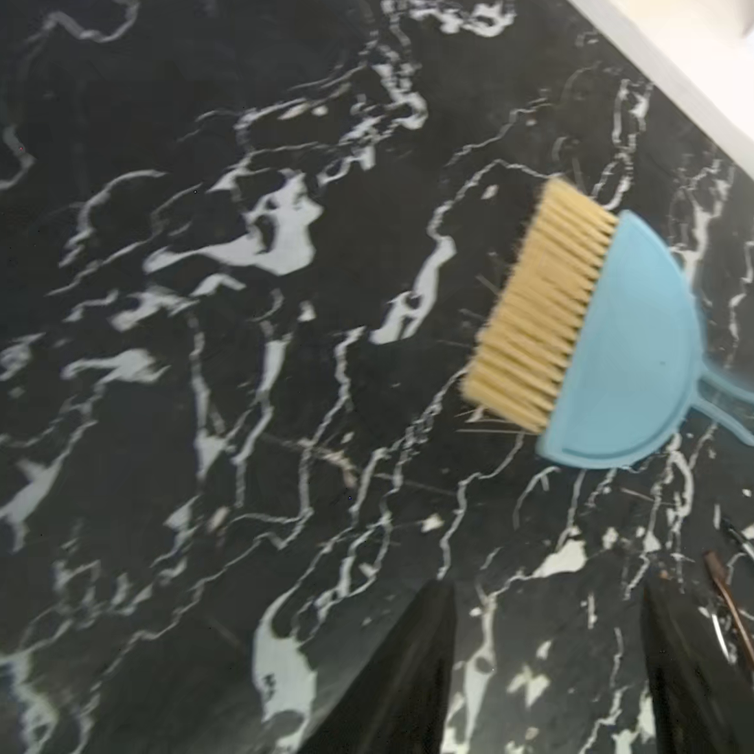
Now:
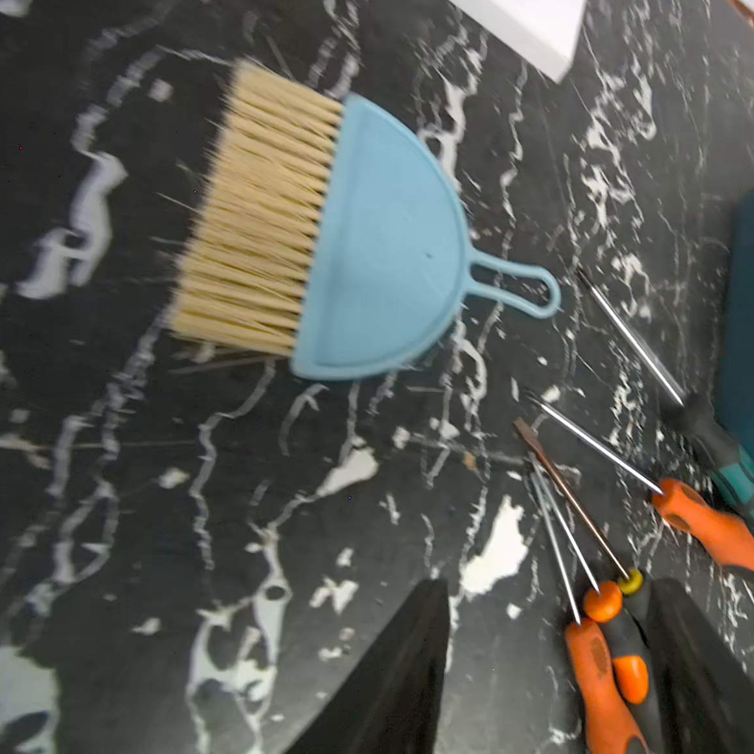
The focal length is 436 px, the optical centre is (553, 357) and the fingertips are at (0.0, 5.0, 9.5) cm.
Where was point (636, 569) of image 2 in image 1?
out of view
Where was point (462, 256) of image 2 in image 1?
[691, 369]
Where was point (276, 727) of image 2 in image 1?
out of view
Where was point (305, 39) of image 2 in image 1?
[594, 160]
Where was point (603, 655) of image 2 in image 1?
out of view
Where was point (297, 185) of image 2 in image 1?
[573, 283]
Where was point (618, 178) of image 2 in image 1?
out of view
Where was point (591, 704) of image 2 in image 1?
out of view
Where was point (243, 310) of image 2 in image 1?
[515, 386]
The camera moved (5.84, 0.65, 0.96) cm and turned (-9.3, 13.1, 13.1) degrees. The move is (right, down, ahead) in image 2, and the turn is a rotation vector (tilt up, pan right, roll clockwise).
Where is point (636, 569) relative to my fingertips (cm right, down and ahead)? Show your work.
In image 1: out of view, so can't triangulate
Estimated depth ≈ 22.9 cm
Right of the camera ≈ 4.4 cm
Down from the camera ≈ 10.4 cm
From the fingertips = (right, down, depth) - fingertips = (4.4, 10.4, 22.9) - (0.0, 5.0, 9.5) = (4.4, 5.4, 13.4) cm
Is that point where the fingertips would close? no
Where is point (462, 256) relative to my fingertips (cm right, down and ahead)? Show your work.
In image 1: (691, 369)
Lens distortion: small
Corrected for the turn = (691, 369) rotated by (9.3, -13.1, -13.1) degrees = (580, 280)
Parallax in x = 580 - 462 = 118 px
Pixels from centre = 580 - 553 = 27 px
Depth = (focal length * move right - pixels from centre * move ahead) / parallax = (436 * 5.84 - 27 * 0.96) / 118 = (2546.24 - 25.92) / 118 = 2520.32 / 118 = 21.4 cm
Right of the camera ≈ -4.4 cm
Down from the camera ≈ -4.7 cm
From the fingertips = (right, down, depth) - fingertips = (-4.4, -4.7, 21.4) - (0.0, 5.0, 9.5) = (-4.4, -9.7, 11.9) cm
Is that point where the fingertips would close? no
